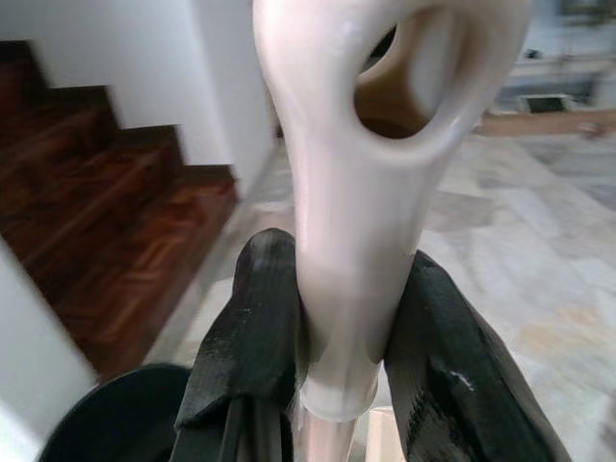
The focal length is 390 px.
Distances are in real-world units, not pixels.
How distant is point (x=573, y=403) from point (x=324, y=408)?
About 97.5 centimeters
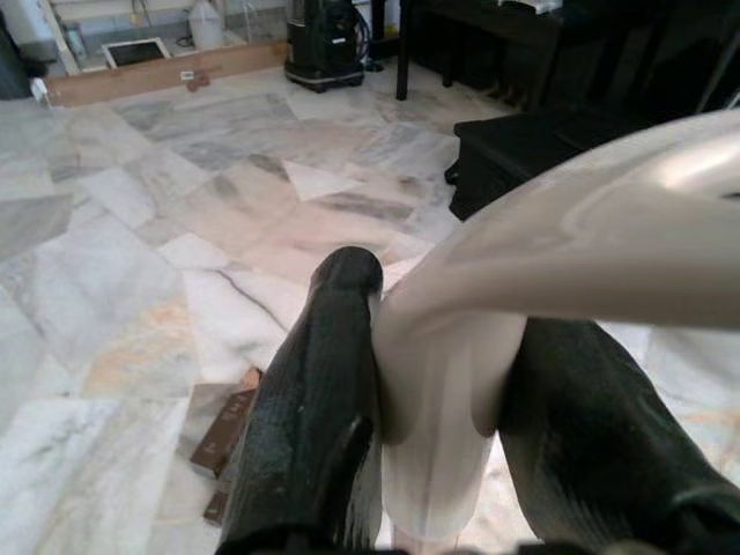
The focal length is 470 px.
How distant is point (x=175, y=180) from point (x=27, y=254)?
About 42.0 centimeters
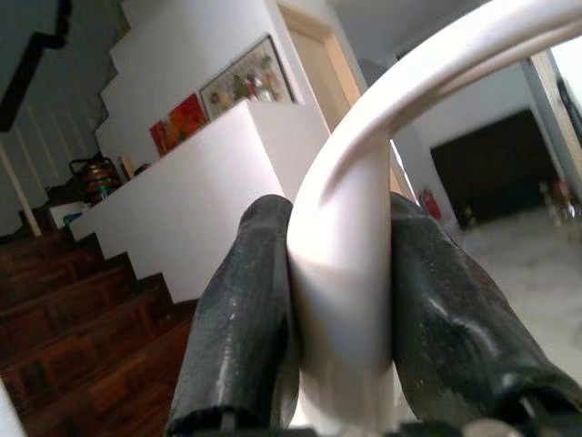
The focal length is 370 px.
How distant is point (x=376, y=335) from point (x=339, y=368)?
About 0.9 centimeters
